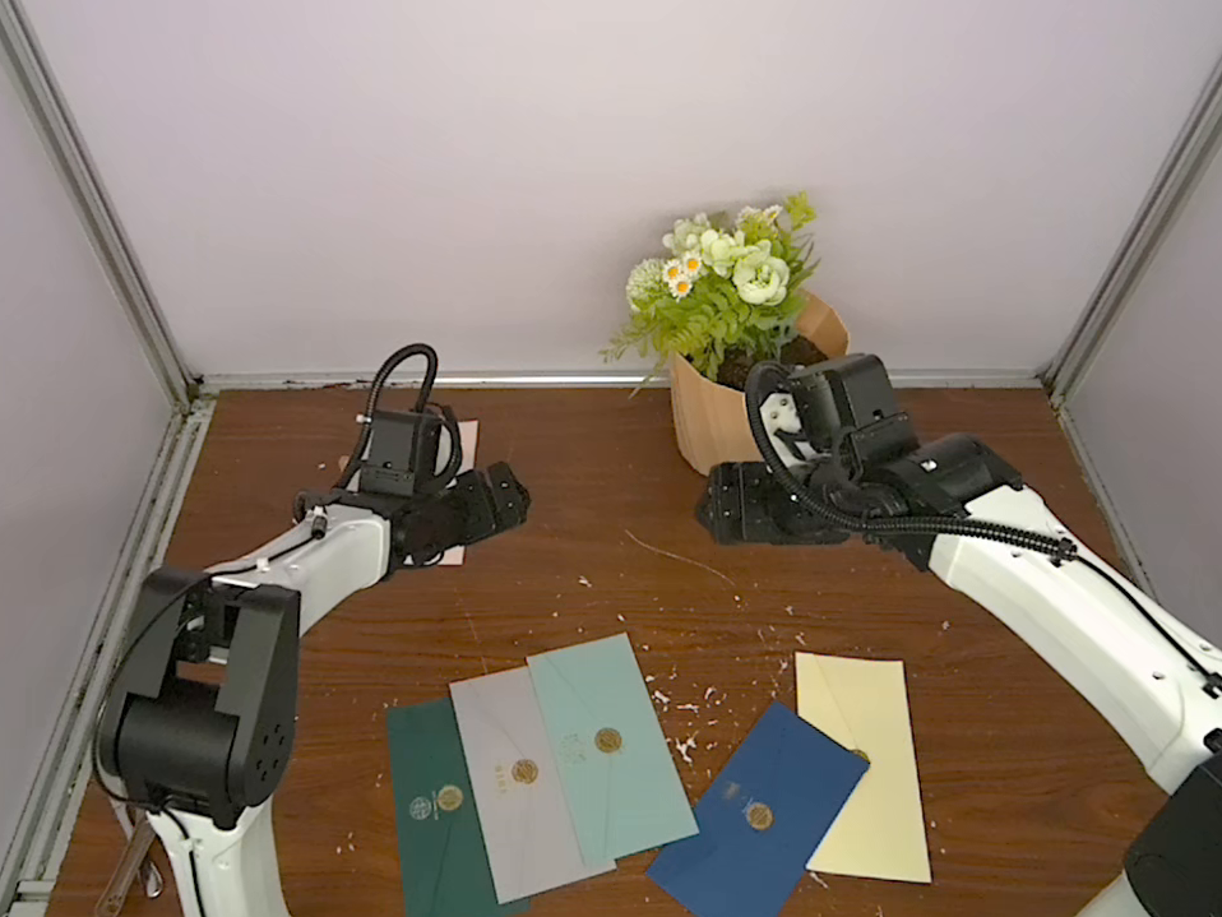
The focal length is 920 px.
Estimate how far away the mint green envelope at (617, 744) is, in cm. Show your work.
Edges: (569, 765), (665, 723)
Physical size ≈ 10.4 cm
Size in pixels = sqrt((665 - 569)^2 + (765 - 723)^2) = 105 px
Distance from the camera = focal length * physical size / size in pixels = 920 * 10.4 / 105 = 91.1 cm
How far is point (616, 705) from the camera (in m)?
0.94
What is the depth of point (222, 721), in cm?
52.4
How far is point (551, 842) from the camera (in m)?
0.86
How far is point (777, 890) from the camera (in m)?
0.83
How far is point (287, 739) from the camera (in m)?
0.56
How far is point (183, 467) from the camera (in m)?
1.19
